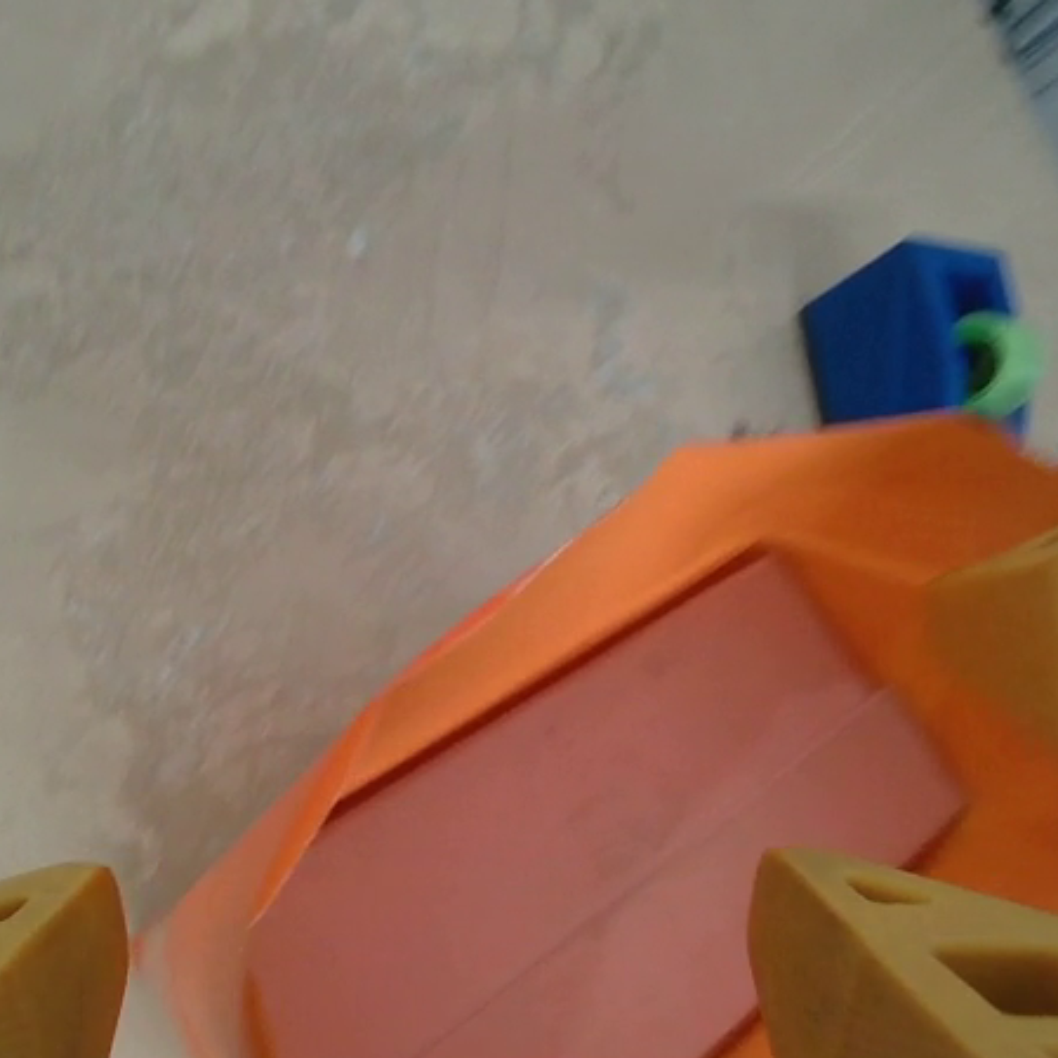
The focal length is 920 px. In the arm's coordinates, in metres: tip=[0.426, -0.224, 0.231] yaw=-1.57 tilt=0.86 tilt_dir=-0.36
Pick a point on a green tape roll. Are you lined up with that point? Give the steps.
Green tape roll: at (1009, 352)
Spot straight below the gripper: (168, 881)
Gap right in the image ≈ 0.305 m
Gap up in the image ≈ 0.206 m
Image right, in the arm's axes = (cos(yaw), sin(yaw)) = (cos(-1.57), sin(-1.57)) = (0.001, -1.000)
Image up, in the arm's axes = (-sin(yaw), cos(yaw)) = (1.000, 0.001)
Move = gap right * image right + gap up * image up = 0.305 * (0.001, -1.000) + 0.206 * (1.000, 0.001) = (0.206, -0.305) m
Goal = tip + move = (0.426, -0.224) + (0.206, -0.305) = (0.632, -0.529) m
Length of the move = sqrt(0.206^2 + (-0.305)^2) = 0.368 m
Lined up (within 0.02 m)? 0.368 >= 0.02, so no
